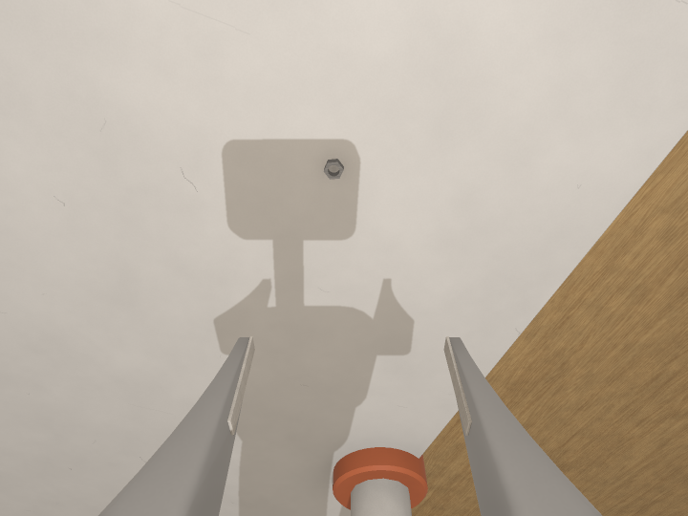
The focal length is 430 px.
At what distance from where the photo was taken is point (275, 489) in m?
0.440

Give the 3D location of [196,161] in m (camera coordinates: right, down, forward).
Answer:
(-0.082, -0.054, 0.238)

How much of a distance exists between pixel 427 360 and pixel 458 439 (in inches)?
50.91

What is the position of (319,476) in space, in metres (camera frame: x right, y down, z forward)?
(-0.024, 0.216, 0.424)

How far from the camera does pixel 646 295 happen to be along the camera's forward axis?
42.99 inches

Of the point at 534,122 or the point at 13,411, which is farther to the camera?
the point at 13,411

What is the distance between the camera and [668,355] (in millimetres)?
1216

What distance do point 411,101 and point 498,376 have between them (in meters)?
1.219

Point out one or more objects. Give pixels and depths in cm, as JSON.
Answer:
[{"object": "nut", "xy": [333, 174], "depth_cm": 23.9}]

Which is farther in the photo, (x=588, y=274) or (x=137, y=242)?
(x=588, y=274)

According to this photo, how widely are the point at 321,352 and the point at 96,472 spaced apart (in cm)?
28.7

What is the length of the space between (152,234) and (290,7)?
154mm

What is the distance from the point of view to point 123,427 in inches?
15.02

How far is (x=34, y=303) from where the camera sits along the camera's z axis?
0.981 ft

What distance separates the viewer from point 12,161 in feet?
0.786

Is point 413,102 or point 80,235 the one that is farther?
point 80,235

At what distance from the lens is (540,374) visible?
126.6 cm

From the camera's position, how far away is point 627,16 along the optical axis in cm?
19.6
